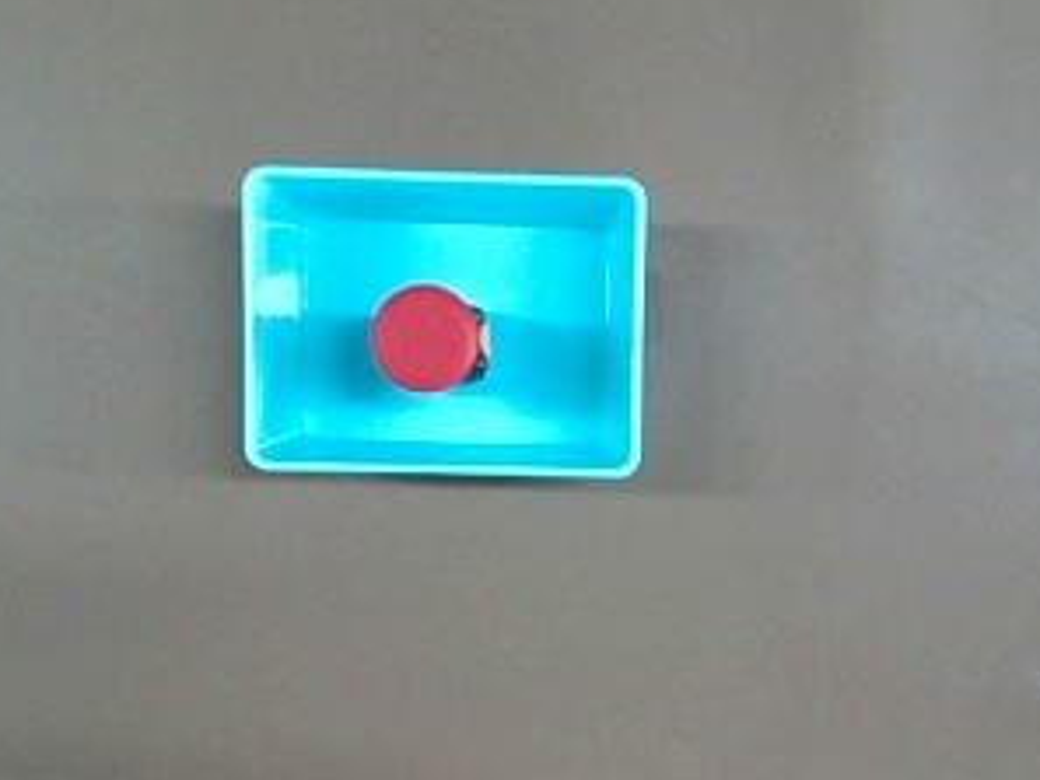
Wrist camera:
- grip width for the red button (cm): 4
